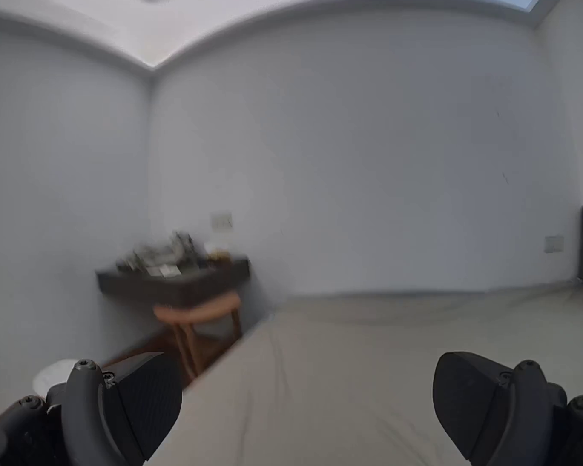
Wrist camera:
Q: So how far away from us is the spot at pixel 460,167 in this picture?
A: 43.1 inches
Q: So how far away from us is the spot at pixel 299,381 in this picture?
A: 26.4 inches
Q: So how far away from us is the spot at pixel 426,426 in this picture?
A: 15.7 inches
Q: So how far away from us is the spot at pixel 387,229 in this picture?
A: 49.8 inches
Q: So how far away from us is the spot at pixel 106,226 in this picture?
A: 56.9 inches
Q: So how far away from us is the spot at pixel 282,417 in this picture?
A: 20.4 inches
